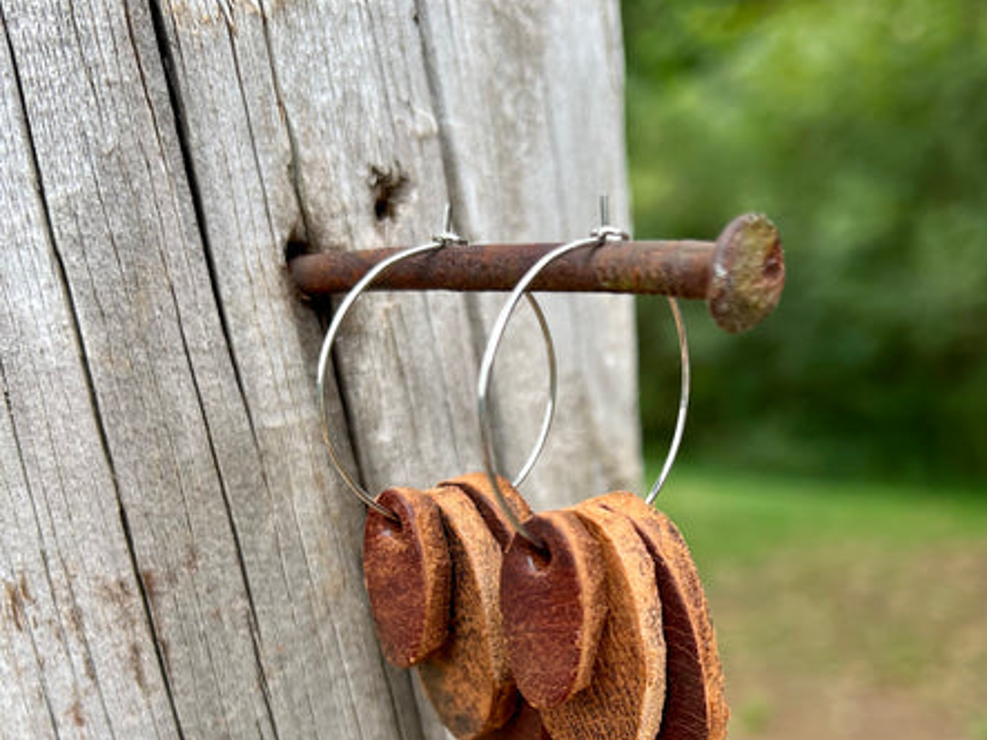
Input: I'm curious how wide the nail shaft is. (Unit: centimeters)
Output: 0.6
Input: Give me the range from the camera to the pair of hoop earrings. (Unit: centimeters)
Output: 19.2
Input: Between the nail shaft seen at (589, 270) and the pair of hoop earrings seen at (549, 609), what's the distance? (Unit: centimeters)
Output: 3.8
